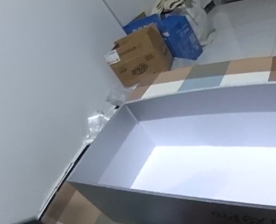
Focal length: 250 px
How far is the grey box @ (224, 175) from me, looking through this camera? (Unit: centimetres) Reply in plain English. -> The grey box @ (224, 175) has a depth from the camera of 18.2 centimeters.
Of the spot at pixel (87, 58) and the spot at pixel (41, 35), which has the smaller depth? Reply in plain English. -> Measured from the camera, the closer of the spot at pixel (87, 58) and the spot at pixel (41, 35) is the spot at pixel (41, 35).
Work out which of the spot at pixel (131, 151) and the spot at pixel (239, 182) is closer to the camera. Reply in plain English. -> Of the two, the spot at pixel (131, 151) and the spot at pixel (239, 182), the one nearest the camera is the spot at pixel (239, 182).
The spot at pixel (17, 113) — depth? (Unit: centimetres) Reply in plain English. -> The estimated depth of the spot at pixel (17, 113) from the camera is 94.6 centimeters.
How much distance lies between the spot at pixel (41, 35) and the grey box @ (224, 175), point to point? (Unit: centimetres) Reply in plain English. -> The straight-line distance between the spot at pixel (41, 35) and the grey box @ (224, 175) is 109.1 centimeters.
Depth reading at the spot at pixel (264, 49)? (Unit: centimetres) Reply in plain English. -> From the look of it, the spot at pixel (264, 49) is 117.7 centimeters from the camera.
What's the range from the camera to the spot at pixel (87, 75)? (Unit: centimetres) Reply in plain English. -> From where the picture was taken, the spot at pixel (87, 75) is about 121.6 centimeters away.
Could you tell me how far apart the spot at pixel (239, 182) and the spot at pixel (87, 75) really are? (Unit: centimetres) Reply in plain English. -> The real-world distance between the spot at pixel (239, 182) and the spot at pixel (87, 75) is approximately 112.5 centimeters.
